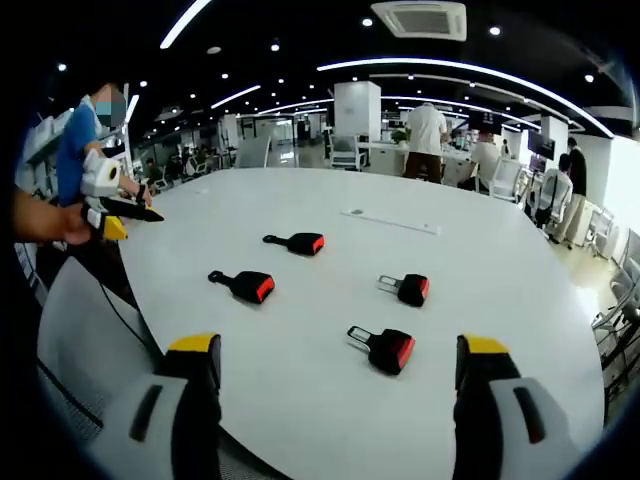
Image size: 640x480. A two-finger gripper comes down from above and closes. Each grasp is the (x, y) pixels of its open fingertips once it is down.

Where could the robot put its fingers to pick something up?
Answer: [[387, 284], [430, 304]]

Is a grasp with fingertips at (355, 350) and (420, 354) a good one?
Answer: Yes

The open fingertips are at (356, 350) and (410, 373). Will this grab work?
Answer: Yes

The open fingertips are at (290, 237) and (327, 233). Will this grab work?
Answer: No

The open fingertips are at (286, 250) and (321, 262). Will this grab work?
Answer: No

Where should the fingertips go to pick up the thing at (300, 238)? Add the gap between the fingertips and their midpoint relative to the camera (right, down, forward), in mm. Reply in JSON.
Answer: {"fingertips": [[285, 245], [325, 244]], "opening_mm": 90, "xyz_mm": [-52, -1, 465]}

